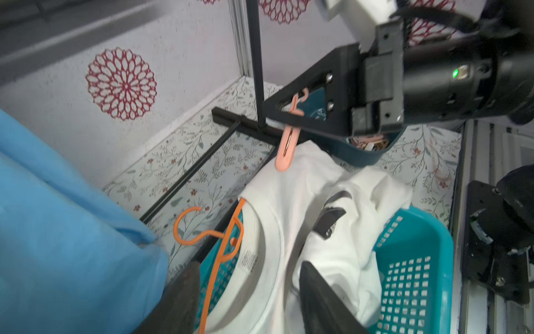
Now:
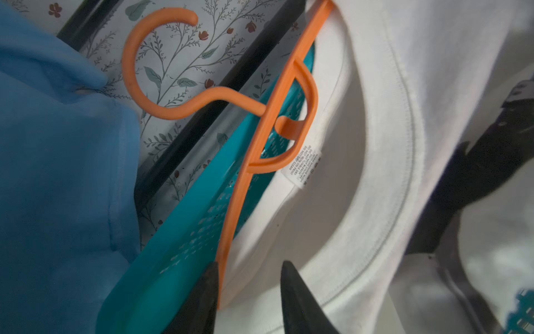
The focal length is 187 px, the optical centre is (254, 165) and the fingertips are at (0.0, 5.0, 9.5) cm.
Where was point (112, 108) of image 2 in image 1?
[156, 251]
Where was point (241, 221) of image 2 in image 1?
[215, 295]
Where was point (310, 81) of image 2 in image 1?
[241, 222]
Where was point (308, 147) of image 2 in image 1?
[249, 251]
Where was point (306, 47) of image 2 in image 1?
[238, 211]
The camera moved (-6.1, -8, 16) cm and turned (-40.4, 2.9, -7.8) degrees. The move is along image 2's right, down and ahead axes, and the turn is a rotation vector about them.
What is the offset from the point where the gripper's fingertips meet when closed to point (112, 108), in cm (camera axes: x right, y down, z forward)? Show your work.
In image 1: (156, 251)
Lens distortion: small
Corrected for the turn = (156, 251) rotated by (40.4, -2.9, 7.8) degrees = (146, 98)
Disparity in x = 146 - 112 = 34 px
Pixels from centre = 146 - 254 = -108 px
Depth = (focal length * move right - pixels from centre * move ahead) / disparity = (187 * (-6.1) - (-108) * 16) / 34 = (-1140.7 - (-1728)) / 34 = 587.3 / 34 = 17.3 cm
Right of the camera: about -13.1 cm
Down from the camera: about -5.0 cm
From the fingertips = (right, down, depth) - fingertips = (-13.1, -5.0, 17.3) - (0.0, 5.0, 9.5) = (-13.1, -10.0, 7.8) cm
Is that point where the fingertips would close? no
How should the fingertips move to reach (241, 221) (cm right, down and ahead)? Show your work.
In image 1: (215, 295)
Lens distortion: small, but non-square pixels can throw off triangulation
Depth by eye: about 11.6 cm
Right of the camera: about -0.8 cm
Down from the camera: about 3.3 cm
From the fingertips = (right, down, depth) - fingertips = (-0.8, 3.3, 11.6) - (0.0, 5.0, 9.5) = (-0.8, -1.7, 2.1) cm
Is that point where the fingertips would close? no
